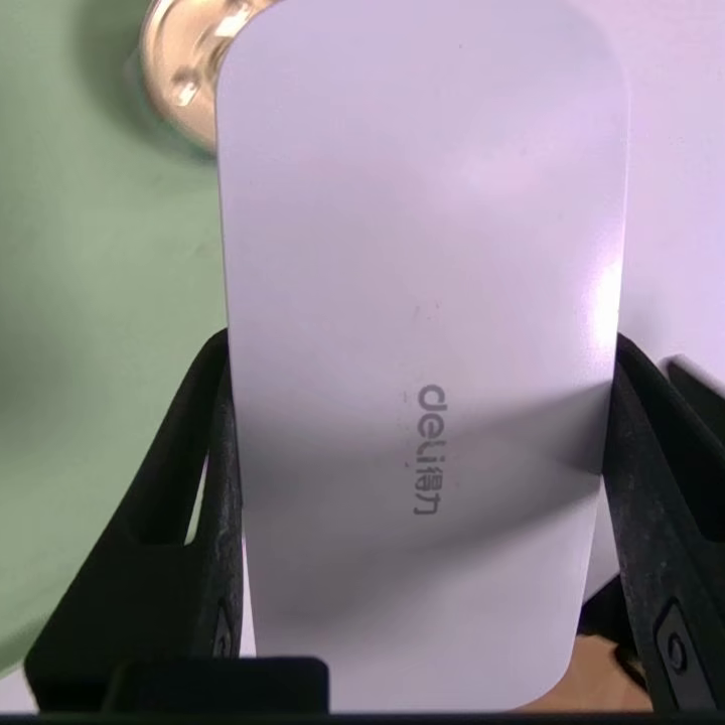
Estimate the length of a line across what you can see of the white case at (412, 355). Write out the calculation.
Physical size ~ 5.9 cm
Opposite edges: (230, 355), (614, 355)
Apparent size = 614 - 230 = 384 px
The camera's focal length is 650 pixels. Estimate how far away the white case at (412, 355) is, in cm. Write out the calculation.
Distance = focal length * physical size / apparent size = 650 * 5.9 / 384 = 10.0 cm
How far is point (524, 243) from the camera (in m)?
0.095
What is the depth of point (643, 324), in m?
0.421
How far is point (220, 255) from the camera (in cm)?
27.3
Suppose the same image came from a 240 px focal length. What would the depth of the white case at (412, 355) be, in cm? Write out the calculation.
Distance = focal length * physical size / apparent size = 240 * 5.9 / 384 = 3.7 cm
